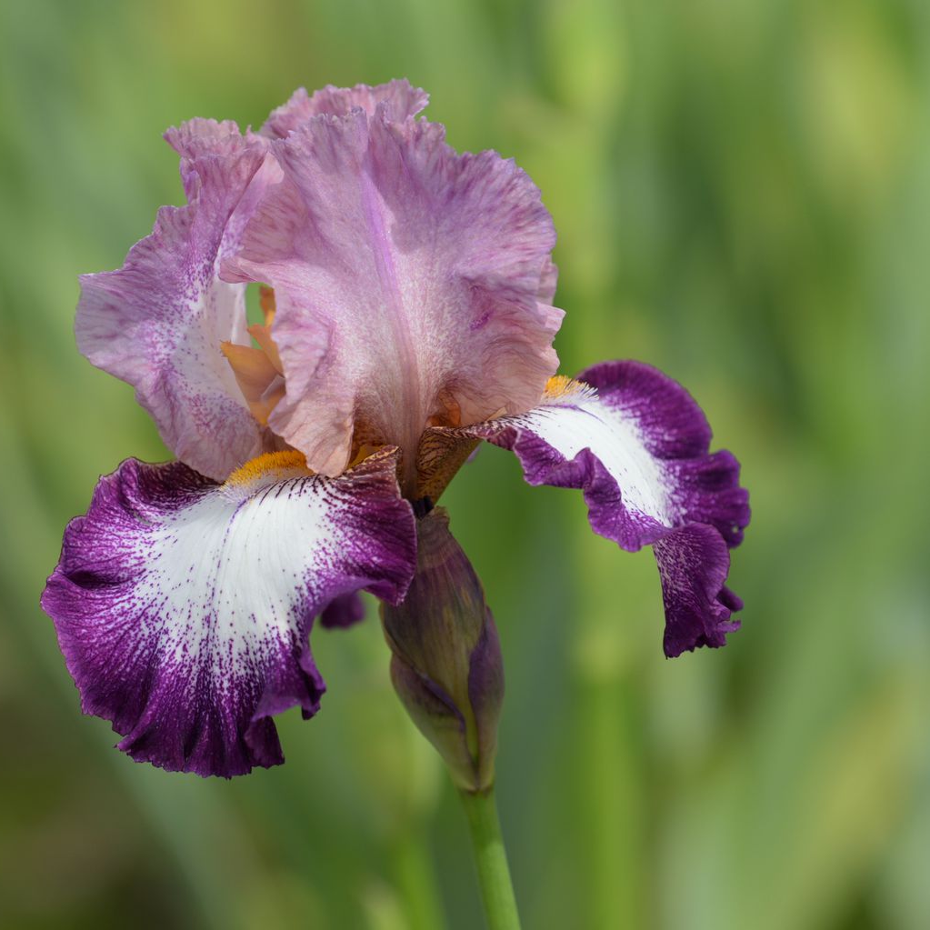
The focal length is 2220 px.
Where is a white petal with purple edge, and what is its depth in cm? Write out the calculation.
Position in the image: (217, 597)
Opposite edges: (84, 695), (395, 466)
Span in the image = sqrt((395 - 84)**2 + (695 - 466)**2) = 386 px
Actual span ~ 6.6 cm
Depth = focal length * actual span / span in the image = 2220 * 6.6 / 386 = 38.0 cm
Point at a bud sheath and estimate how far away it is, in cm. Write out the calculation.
Position in the image: (449, 655)
Opposite edges: (427, 515), (468, 788)
Span in the image = sqrt((468 - 427)**2 + (788 - 515)**2) = 276 px
Actual span ~ 5.0 cm
Depth = focal length * actual span / span in the image = 2220 * 5.0 / 276 = 40.2 cm
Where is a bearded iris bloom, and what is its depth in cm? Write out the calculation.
Position in the image: (343, 419)
Opposite edges: (70, 659), (550, 239)
Span in the image = sqrt((550 - 70)**2 + (659 - 239)**2) = 638 px
Actual span ~ 11.5 cm
Depth = focal length * actual span / span in the image = 2220 * 11.5 / 638 = 40.0 cm
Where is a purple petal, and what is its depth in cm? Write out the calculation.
Position in the image: (397, 284)
Opposite edges: (362, 106), (414, 488)
Span in the image = sqrt((414 - 362)**2 + (488 - 106)**2) = 386 px
Actual span ~ 7.0 cm
Depth = focal length * actual span / span in the image = 2220 * 7.0 / 386 = 40.3 cm
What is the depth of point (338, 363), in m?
0.404
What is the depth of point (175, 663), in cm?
37.7
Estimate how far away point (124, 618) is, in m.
0.384
